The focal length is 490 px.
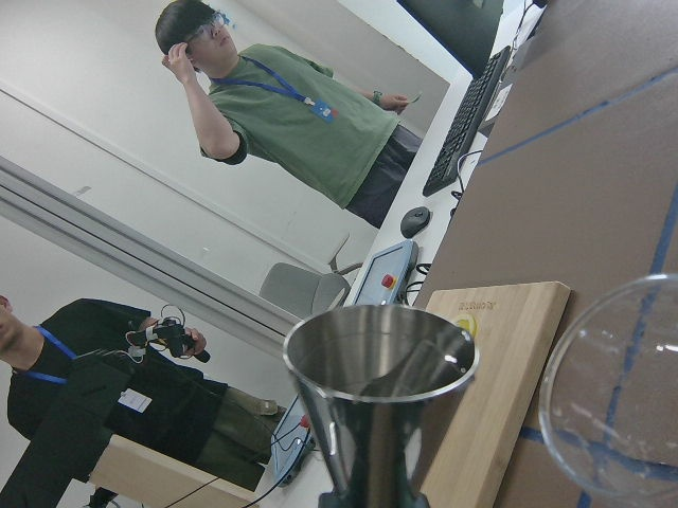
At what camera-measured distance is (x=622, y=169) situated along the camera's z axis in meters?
0.49

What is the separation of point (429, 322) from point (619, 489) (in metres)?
0.08

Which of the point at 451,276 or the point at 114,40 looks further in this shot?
the point at 114,40

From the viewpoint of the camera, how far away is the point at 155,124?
2.50 meters

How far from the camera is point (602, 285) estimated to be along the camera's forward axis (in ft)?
1.42

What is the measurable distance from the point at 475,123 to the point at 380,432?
117.2cm

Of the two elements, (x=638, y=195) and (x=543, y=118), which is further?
(x=543, y=118)

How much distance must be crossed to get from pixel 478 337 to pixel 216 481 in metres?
0.97

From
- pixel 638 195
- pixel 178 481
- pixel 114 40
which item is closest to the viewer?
pixel 638 195

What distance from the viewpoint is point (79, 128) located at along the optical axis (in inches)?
93.82

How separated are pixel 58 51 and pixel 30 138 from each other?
0.45m

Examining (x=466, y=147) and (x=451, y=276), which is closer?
(x=451, y=276)

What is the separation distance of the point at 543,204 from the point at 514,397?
251 mm

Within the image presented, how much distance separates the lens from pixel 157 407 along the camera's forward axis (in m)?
1.57

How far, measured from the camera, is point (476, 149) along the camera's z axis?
1.15 meters

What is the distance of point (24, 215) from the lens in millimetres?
586

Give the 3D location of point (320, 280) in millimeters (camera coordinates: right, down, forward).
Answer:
(-93, 118, 2408)

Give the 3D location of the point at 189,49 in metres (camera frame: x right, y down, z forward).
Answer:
(-0.454, -0.628, 1.486)

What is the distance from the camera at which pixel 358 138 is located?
1650 millimetres

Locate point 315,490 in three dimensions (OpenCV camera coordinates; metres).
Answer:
(-0.049, 0.468, 0.986)

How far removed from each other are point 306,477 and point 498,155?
2.491 ft

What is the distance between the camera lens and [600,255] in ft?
1.50

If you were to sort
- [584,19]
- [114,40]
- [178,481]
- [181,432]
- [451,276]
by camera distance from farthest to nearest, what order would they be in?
[114,40], [181,432], [178,481], [584,19], [451,276]
